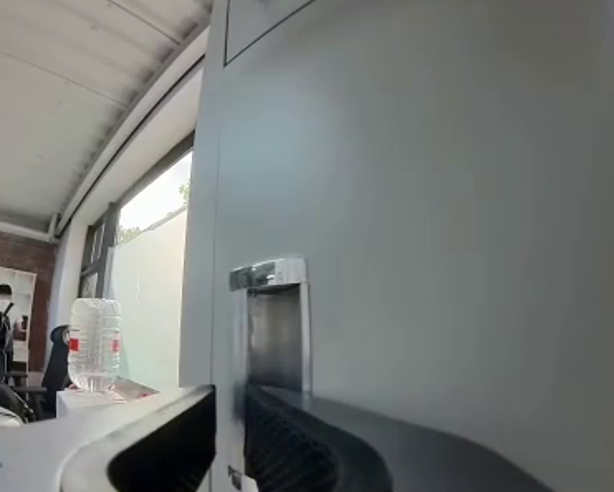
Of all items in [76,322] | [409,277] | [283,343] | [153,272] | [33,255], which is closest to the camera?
[409,277]

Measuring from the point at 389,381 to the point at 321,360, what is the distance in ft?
0.113

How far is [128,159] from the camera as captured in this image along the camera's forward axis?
1.729m

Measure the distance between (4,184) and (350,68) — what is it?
3946 mm

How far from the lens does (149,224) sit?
1749 millimetres

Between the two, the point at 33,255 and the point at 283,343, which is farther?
the point at 33,255

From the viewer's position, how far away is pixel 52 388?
3.155 ft

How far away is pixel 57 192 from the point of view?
2129 mm

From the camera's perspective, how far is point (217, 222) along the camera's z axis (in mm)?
131

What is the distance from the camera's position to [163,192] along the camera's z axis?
1759 millimetres

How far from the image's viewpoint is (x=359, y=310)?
0.104 m

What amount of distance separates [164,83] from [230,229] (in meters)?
1.803

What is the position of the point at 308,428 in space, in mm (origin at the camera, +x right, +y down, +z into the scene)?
(3, 57, 69)

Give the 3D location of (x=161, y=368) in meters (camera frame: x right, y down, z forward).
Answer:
(-0.871, 0.777, 1.269)

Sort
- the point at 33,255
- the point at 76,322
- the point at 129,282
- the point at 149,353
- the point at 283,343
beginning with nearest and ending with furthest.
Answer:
1. the point at 283,343
2. the point at 76,322
3. the point at 149,353
4. the point at 129,282
5. the point at 33,255

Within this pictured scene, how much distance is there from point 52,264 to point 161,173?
2732 mm

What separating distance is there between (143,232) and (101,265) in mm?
875

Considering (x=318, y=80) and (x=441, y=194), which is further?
(x=318, y=80)

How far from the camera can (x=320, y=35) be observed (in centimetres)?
12.6

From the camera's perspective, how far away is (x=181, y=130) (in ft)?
5.254

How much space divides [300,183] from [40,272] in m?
4.377

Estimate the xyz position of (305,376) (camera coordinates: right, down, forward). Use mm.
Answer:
(1, 56, 101)

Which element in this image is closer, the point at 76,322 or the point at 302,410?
the point at 302,410
